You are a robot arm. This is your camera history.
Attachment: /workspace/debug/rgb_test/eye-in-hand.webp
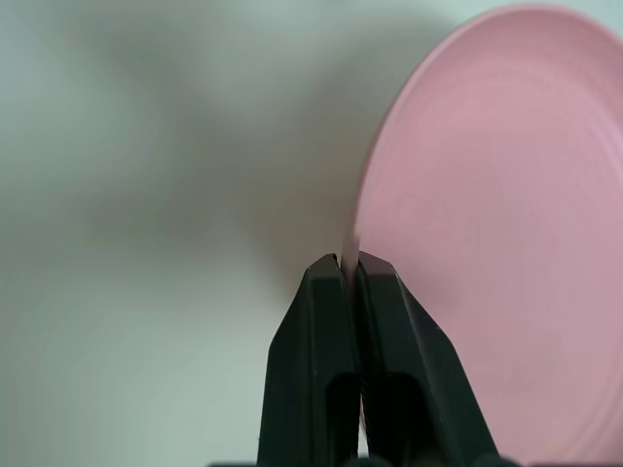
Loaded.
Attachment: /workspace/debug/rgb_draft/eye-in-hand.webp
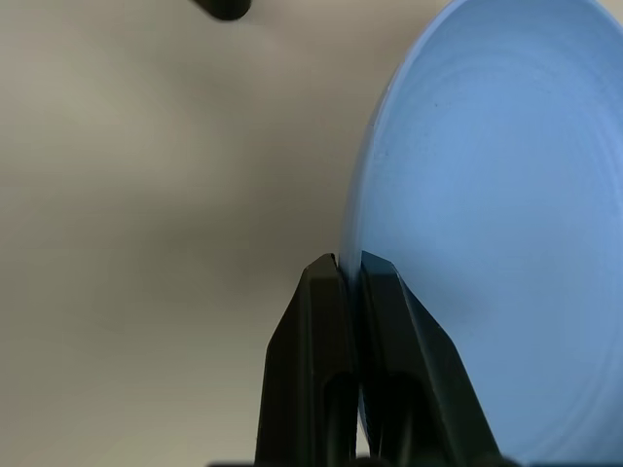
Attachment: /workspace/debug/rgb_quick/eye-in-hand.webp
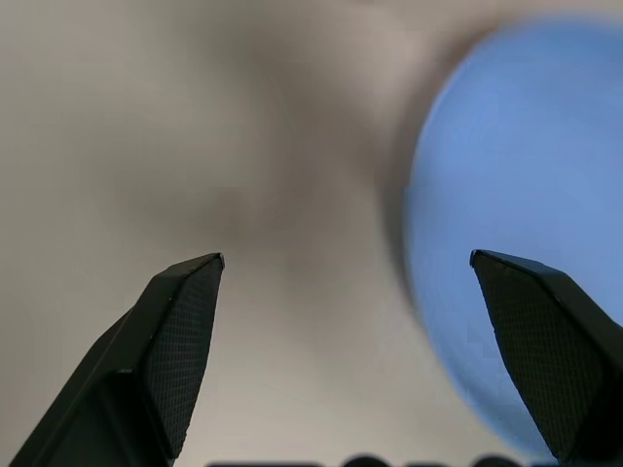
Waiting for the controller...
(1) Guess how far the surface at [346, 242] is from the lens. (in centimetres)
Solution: The surface at [346, 242] is at a depth of 15.2 cm.
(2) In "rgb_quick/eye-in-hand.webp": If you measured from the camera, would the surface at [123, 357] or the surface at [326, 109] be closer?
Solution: Of the two, the surface at [123, 357] and the surface at [326, 109], the one nearest the camera is the surface at [123, 357].
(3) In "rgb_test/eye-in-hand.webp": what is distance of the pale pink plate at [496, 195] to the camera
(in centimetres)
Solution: Measured from the camera, the pale pink plate at [496, 195] is 13.8 cm away.
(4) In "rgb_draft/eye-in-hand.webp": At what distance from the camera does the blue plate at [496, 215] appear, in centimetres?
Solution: The blue plate at [496, 215] lies at roughly 13.6 cm from the camera.
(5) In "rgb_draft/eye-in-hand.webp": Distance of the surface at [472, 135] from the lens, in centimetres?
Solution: Along the camera's viewing axis, the surface at [472, 135] is 13.2 cm out.
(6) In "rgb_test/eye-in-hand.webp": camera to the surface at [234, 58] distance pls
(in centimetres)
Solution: The distance from the camera to the surface at [234, 58] comes out to 15.8 cm.
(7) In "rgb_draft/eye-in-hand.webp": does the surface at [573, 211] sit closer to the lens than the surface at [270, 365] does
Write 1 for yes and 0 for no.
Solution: 0
